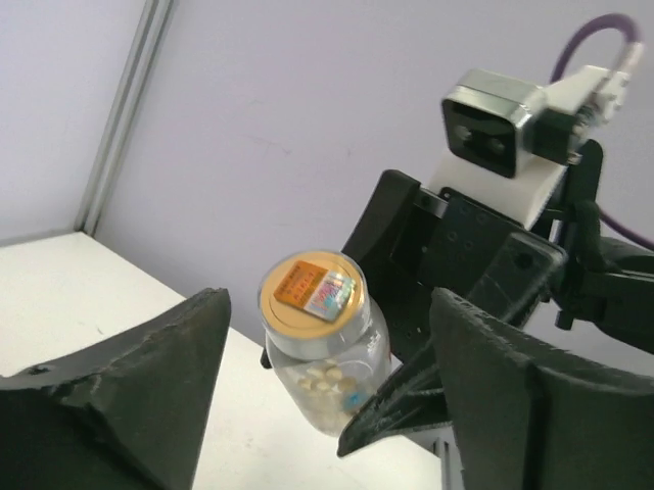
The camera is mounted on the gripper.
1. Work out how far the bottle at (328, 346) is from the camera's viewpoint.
Looks like 13.4 cm.
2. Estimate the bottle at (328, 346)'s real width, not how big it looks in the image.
Around 5.0 cm, I'd say.
